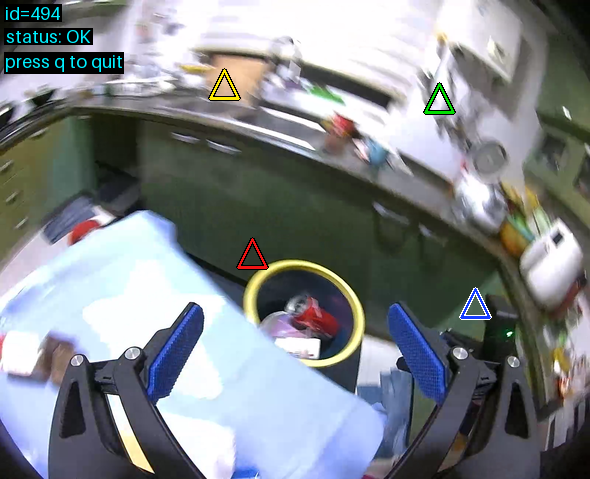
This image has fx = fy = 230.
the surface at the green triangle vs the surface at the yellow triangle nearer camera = The surface at the green triangle.
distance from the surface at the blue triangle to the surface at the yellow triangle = 1749 millimeters.
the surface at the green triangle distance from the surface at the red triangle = 1274 millimeters.
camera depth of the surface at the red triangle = 1012 millimeters.
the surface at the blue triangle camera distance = 776 millimeters.
